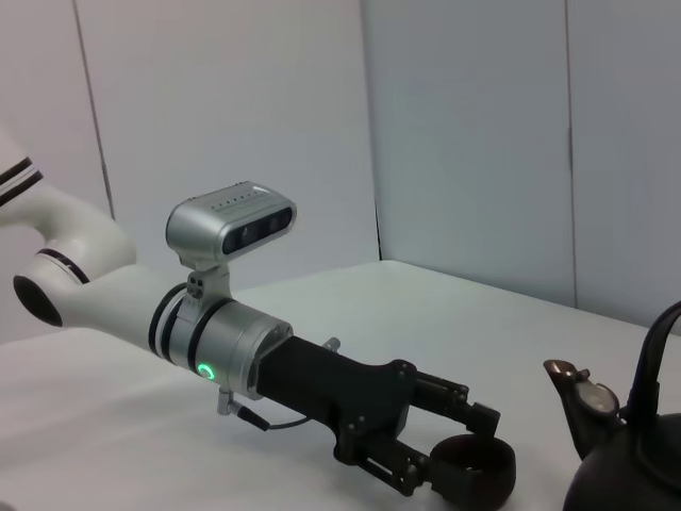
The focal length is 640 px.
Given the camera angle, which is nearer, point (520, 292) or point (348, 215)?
point (520, 292)

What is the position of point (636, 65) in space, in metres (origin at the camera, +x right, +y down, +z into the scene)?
(0.271, -0.180, 0.611)

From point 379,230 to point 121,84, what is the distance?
1.475 feet

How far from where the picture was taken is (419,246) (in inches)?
38.51

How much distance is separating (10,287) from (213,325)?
19.26 inches

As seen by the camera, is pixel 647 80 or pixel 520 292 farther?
pixel 520 292

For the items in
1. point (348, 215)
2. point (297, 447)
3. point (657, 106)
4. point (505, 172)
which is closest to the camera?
point (297, 447)

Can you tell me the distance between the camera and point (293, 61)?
930 millimetres

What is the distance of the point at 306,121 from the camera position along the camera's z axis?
957mm

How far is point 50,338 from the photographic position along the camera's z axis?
2.640ft

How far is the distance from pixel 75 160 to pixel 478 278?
21.35 inches

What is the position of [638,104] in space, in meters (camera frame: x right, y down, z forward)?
(0.277, -0.145, 0.618)

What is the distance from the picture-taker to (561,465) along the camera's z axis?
426mm

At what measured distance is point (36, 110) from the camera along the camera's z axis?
779 millimetres

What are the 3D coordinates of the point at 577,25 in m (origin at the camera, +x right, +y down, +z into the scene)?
(0.233, -0.235, 0.659)

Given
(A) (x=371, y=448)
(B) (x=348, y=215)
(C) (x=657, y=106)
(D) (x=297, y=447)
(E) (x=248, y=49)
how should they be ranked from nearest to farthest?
(A) (x=371, y=448) → (D) (x=297, y=447) → (C) (x=657, y=106) → (E) (x=248, y=49) → (B) (x=348, y=215)

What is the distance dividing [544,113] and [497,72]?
0.086 meters

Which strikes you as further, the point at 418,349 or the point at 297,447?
the point at 418,349

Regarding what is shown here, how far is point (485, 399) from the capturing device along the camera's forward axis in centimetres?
53.0

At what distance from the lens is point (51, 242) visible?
0.469 m

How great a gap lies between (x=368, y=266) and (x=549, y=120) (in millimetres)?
403

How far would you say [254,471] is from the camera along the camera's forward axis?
1.484ft

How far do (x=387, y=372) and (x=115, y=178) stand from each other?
0.570 m
